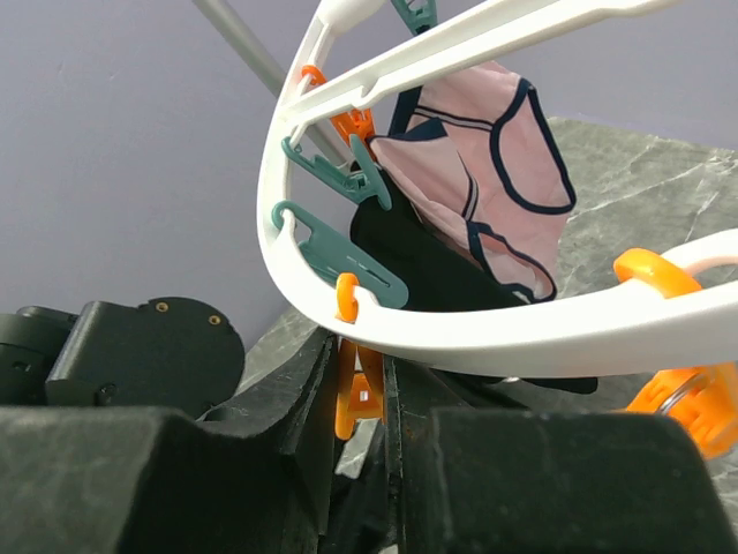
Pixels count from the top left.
closer to TCP (the orange clothespin at column 361, row 392/the small pink garment at column 484, row 162) - the orange clothespin
